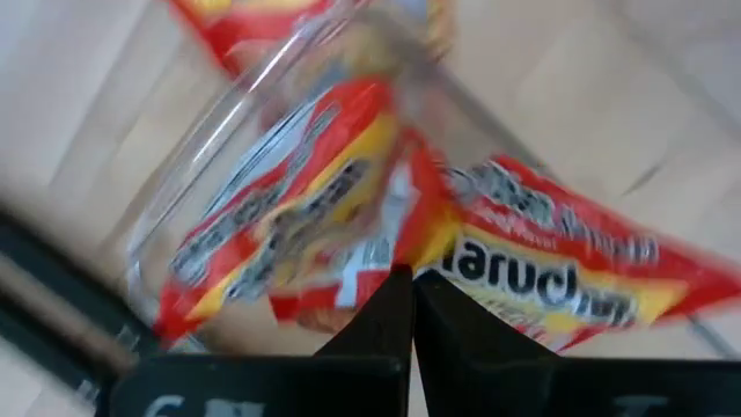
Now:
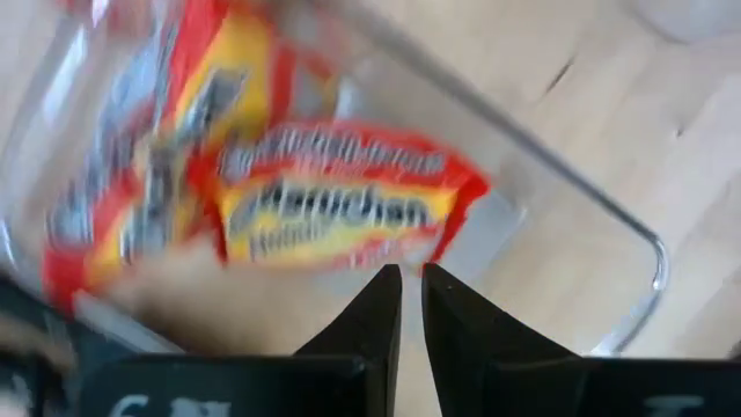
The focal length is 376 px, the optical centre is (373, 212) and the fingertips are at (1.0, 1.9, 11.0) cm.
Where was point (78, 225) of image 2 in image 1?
[195, 272]
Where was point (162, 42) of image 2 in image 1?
[309, 125]
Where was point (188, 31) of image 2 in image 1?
[337, 124]
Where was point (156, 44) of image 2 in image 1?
[300, 125]
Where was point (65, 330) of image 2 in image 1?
[136, 341]
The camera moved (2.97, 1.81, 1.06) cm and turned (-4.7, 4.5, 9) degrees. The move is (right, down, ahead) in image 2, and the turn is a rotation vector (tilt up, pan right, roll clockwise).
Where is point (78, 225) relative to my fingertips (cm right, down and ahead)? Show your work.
Same point in image 1: (195, 272)
Lens distortion: small
Corrected for the turn = (195, 272) rotated by (4.7, -4.5, -9) degrees = (170, 273)
Shift in x = 170 − 78 = 92 px
Pixels from centre = 170 − 373 = -203 px
Depth = (focal length × move right − pixels from centre × move ahead) ÷ shift = (376 × 2.97 − (-203) × 1.06) ÷ 92 = (1116.72 − (-215.18)) ÷ 92 = 1331.9 ÷ 92 = 14.5 cm
Right of the camera = (x − centre x) × depth ÷ focal length = (78 − 373) × 14.5 ÷ 376 = -11.4 cm
Down from the camera = (y − centre y) × depth ÷ focal length = (225 − 212) × 14.5 ÷ 376 = 0.5 cm
Offset = (right, down, depth) − fingertips = (-11.4, 0.5, 14.5) − (1.0, 1.9, 11.0) = (-12.4, -1.4, 3.5) cm
Is that point where the fingertips would close? no
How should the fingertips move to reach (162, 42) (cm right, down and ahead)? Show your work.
Same point in image 1: (309, 125)
Lens distortion: small
Corrected for the turn = (309, 125) rotated by (4.7, -4.5, -9) degrees = (261, 104)
Shift in x = 261 − 162 = 99 px
Pixels from centre = 261 − 373 = -112 px
Depth = (focal length × move right − pixels from centre × move ahead) ÷ shift = (376 × 2.97 − (-112) × 1.06) ÷ 99 = (1116.72 − (-118.72)) ÷ 99 = 1235.44 ÷ 99 = 12.5 cm
Right of the camera = (x − centre x) × depth ÷ focal length = (162 − 373) × 12.5 ÷ 376 = -7.0 cm
Down from the camera = (y − centre y) × depth ÷ focal length = (42 − 212) × 12.5 ÷ 376 = -5.7 cm
Offset = (right, down, depth) − fingertips = (-7.0, -5.7, 12.5) − (1.0, 1.9, 11.0) = (-8.0, -7.6, 1.5) cm
Is that point where the fingertips would close? no
